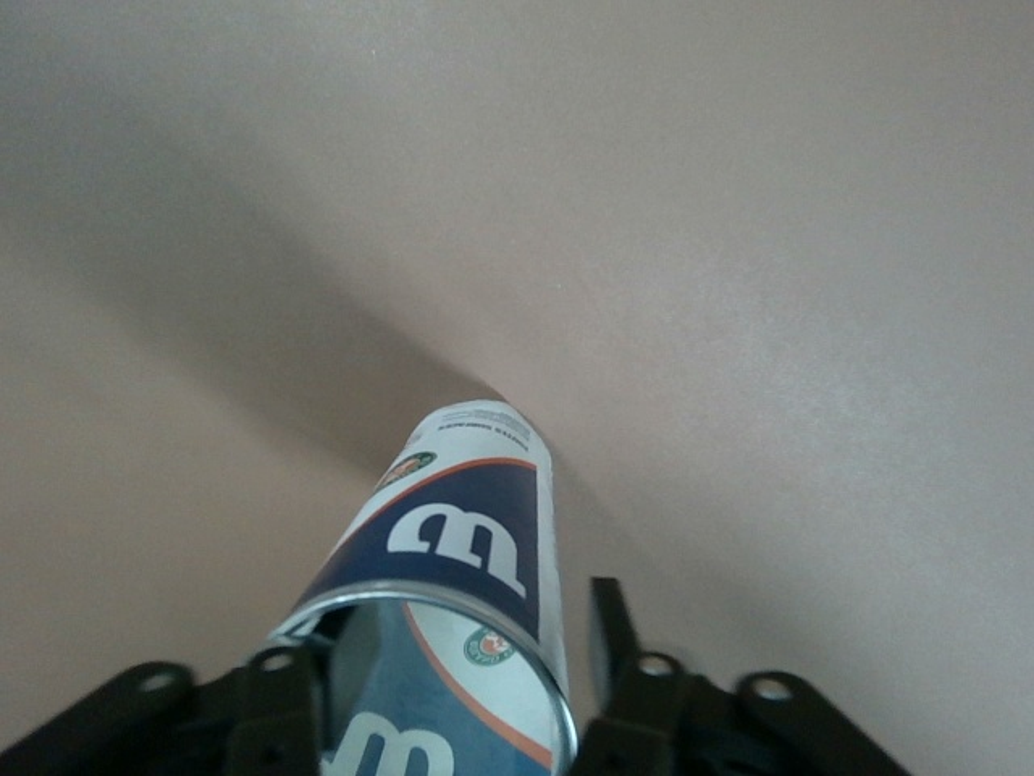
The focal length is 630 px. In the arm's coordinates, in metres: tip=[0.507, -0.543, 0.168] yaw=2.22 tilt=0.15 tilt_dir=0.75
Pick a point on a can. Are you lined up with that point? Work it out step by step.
Can: pixel (446, 671)
Going straight down, the gripper lands at: (483, 616)
Error right in the picture ≈ -0.011 m
Error up in the picture ≈ -0.016 m
Picture right, in the arm's axes = (cos(yaw), sin(yaw)) = (cos(2.22), sin(2.22)) = (-0.605, 0.797)
Picture up, in the arm's axes = (-sin(yaw), cos(yaw)) = (-0.797, -0.605)
Move = error right · picture right + error up · picture up = -0.011 · (-0.605, 0.797) + (-0.016) · (-0.797, -0.605) = (0.019, 0.001) m
Target = tip + move = (0.507, -0.543) + (0.019, 0.001) = (0.526, -0.542) m
Length of the move = √(0.019² + 0.001²) = 0.019 m
Lined up (within 0.02 m)? 0.019 < 0.02, so yes
